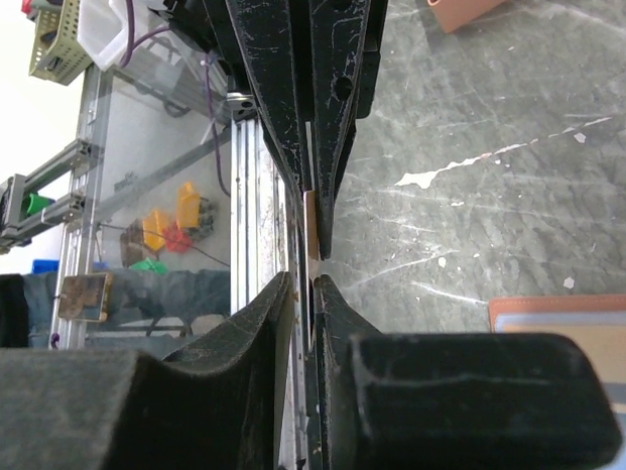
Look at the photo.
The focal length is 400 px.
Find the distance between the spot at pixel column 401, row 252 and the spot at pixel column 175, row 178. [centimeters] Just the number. 41.9
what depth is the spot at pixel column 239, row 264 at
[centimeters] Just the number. 48.1
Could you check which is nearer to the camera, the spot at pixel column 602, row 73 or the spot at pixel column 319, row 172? spot at pixel column 319, row 172
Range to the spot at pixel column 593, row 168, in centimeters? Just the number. 29.0
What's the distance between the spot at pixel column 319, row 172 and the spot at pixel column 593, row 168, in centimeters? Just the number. 23.9
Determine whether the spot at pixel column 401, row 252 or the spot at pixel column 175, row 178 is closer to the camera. spot at pixel column 401, row 252
